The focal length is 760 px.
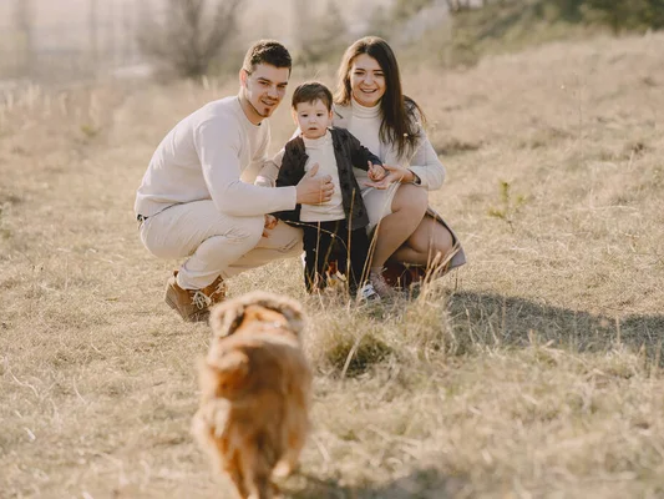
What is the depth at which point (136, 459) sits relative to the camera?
9.84 ft

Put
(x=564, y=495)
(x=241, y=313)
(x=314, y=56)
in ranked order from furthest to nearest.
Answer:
(x=314, y=56)
(x=241, y=313)
(x=564, y=495)

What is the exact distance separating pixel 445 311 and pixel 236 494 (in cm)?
163

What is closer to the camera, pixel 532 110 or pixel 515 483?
pixel 515 483

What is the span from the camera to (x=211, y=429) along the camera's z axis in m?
2.49

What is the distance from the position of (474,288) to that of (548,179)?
2.64 meters

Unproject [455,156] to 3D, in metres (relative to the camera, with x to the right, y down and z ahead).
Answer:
(1.48, -1.12, 9.10)

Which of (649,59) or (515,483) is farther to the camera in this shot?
(649,59)

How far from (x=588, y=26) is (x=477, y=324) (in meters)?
21.4

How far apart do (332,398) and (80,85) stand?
26.6 metres

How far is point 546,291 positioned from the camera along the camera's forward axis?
4.77 m

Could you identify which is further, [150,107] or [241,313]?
[150,107]

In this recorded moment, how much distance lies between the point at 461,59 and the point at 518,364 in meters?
13.4

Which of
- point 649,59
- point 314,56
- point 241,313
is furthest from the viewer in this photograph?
point 314,56

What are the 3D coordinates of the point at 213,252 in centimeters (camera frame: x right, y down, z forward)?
(-68, 2, 432)

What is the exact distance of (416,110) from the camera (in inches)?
191

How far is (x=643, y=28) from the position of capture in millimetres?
19525

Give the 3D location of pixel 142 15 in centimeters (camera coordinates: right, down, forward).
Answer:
(-800, -986, 3199)

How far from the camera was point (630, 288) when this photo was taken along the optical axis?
4651 mm

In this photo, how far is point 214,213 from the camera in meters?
4.30

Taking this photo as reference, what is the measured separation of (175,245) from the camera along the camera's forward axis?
446 cm

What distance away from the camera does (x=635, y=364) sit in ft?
11.1

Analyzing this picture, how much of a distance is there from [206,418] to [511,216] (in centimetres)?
428
